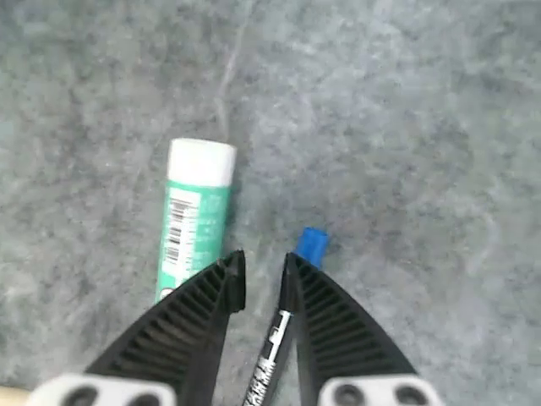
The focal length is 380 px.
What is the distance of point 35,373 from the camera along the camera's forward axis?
15.4cm

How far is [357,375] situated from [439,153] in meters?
0.08

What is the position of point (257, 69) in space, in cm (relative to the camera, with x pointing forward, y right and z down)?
(12.9, -0.7, -4.5)

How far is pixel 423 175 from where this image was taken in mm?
132

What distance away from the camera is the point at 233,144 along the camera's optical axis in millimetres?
134

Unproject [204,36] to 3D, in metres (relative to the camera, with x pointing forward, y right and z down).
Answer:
(0.128, -0.025, -0.056)

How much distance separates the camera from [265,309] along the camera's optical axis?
14.4cm

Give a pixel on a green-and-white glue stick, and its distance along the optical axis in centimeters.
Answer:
(194, 220), 12.3 centimeters

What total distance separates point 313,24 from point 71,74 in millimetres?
85

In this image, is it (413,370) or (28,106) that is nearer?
(413,370)

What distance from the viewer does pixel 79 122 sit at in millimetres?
136

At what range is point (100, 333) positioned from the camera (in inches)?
5.90

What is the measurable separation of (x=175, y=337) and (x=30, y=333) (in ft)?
0.32

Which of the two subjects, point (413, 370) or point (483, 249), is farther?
point (483, 249)

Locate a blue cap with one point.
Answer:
[312,244]

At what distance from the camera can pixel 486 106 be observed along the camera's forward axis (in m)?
0.13

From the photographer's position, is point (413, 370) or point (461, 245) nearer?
point (413, 370)

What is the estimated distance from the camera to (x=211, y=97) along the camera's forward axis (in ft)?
0.43

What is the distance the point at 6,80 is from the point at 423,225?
6.16 inches
